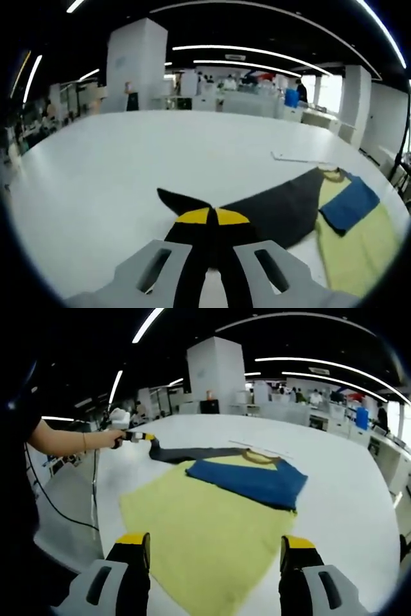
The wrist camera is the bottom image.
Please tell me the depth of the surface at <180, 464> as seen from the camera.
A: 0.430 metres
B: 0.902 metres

A

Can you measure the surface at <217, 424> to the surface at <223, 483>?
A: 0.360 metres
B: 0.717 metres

B

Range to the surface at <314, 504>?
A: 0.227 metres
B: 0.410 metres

A

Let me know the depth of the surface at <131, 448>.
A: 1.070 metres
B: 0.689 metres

B

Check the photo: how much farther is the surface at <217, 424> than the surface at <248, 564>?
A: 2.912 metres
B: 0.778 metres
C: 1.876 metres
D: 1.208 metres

B

